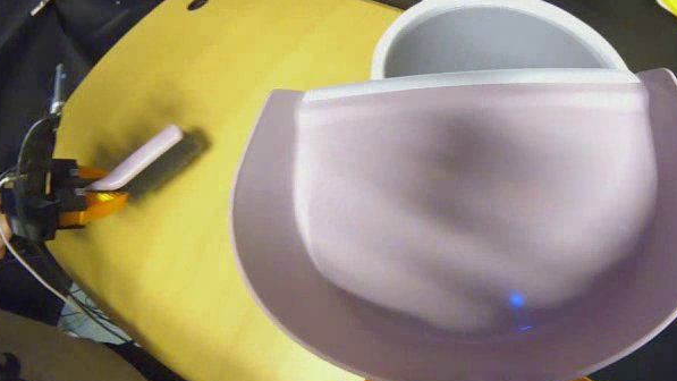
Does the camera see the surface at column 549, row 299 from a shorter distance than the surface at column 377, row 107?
yes

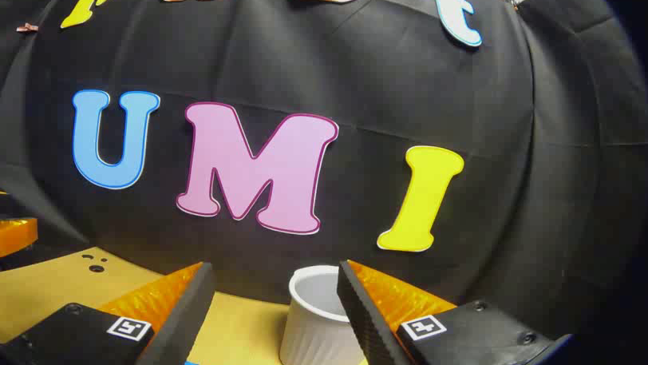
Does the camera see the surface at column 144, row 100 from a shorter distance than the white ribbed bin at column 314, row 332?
no

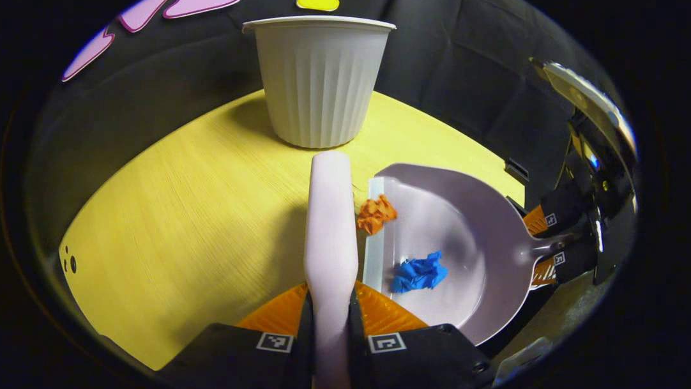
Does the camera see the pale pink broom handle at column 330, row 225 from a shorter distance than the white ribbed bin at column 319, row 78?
yes

